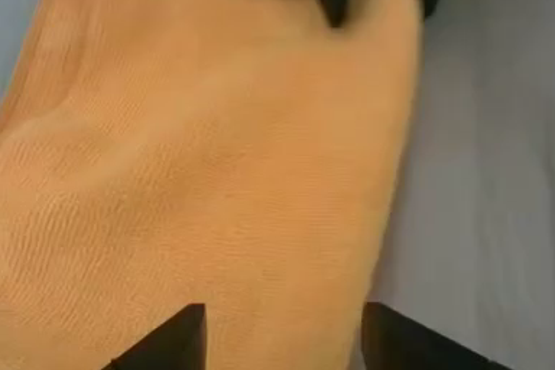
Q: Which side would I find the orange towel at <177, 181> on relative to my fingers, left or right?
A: Left.
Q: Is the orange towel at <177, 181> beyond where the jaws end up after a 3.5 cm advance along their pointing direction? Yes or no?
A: Yes.
